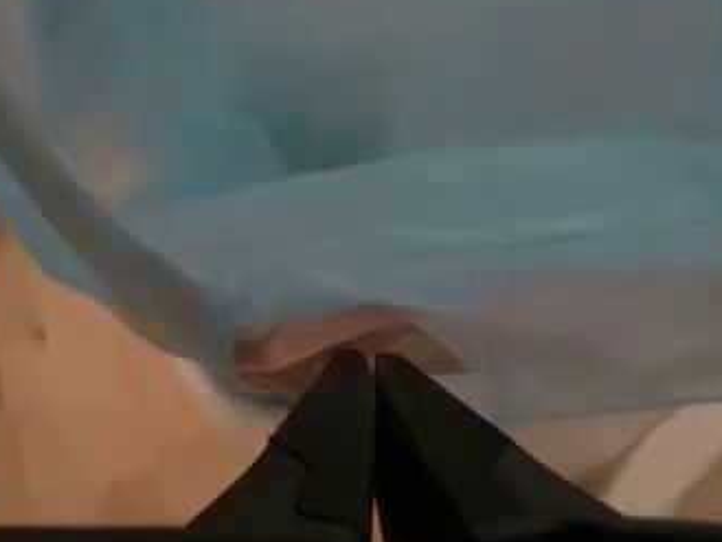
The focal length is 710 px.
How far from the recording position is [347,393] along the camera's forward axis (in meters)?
0.089

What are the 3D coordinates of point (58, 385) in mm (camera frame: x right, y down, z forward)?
(-223, 84, 505)

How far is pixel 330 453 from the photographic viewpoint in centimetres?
7.3

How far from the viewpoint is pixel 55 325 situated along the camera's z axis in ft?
1.747

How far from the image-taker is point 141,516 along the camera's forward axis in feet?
1.487

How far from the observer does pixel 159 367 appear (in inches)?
20.04

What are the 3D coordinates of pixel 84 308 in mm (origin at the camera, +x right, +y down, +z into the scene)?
(-217, 29, 540)

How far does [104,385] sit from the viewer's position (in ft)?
1.652

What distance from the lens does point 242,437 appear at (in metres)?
0.478

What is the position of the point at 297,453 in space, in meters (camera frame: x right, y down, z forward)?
(-0.007, 0.019, 0.073)

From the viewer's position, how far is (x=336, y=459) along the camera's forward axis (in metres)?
0.071

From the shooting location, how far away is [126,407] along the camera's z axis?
0.494m
